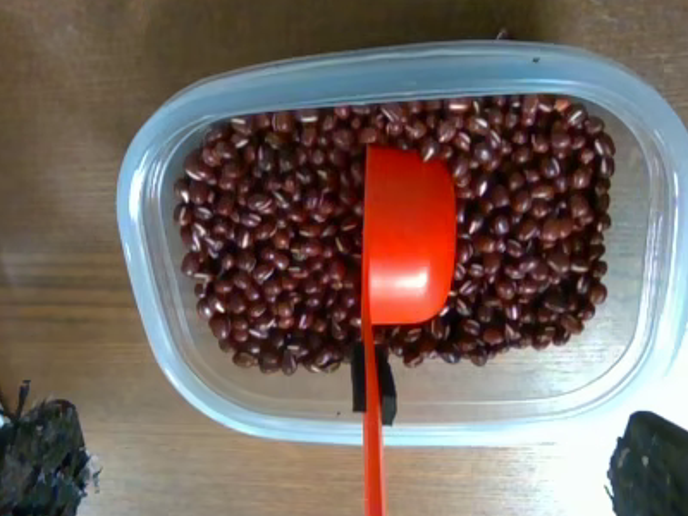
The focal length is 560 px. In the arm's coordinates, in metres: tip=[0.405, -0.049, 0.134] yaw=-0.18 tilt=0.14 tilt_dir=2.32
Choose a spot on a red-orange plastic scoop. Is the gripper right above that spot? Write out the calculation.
Red-orange plastic scoop: at (408, 238)
Going straight down, the gripper lands at: (385, 262)
Gap right in the picture ≈ 0.007 m
Gap up in the picture ≈ 0.006 m
Picture right, in the arm's axes = (cos(yaw), sin(yaw)) = (cos(-0.18), sin(-0.18)) = (0.984, -0.179)
Picture up, in the arm's axes = (-sin(yaw), cos(yaw)) = (0.179, 0.984)
Move = gap right * picture right + gap up * picture up = 0.007 * (0.984, -0.179) + 0.006 * (0.179, 0.984) = (0.008, 0.005) m
Target = tip + move = (0.405, -0.049) + (0.008, 0.005) = (0.413, -0.044) m
Length of the move = sqrt(0.008^2 + 0.005^2) = 0.009 m
Lined up (within 0.02 m)? 0.009 < 0.02, so yes
